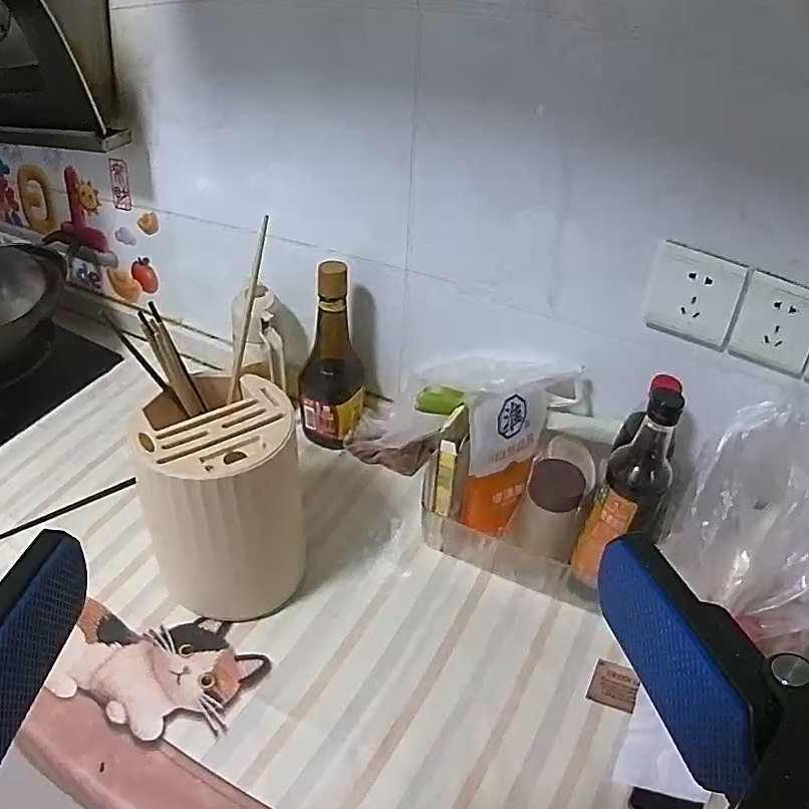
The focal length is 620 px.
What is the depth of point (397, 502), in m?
0.715
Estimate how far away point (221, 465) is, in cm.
48.4
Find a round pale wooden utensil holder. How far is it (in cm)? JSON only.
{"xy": [220, 476], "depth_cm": 47.1}
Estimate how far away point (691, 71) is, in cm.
42.9
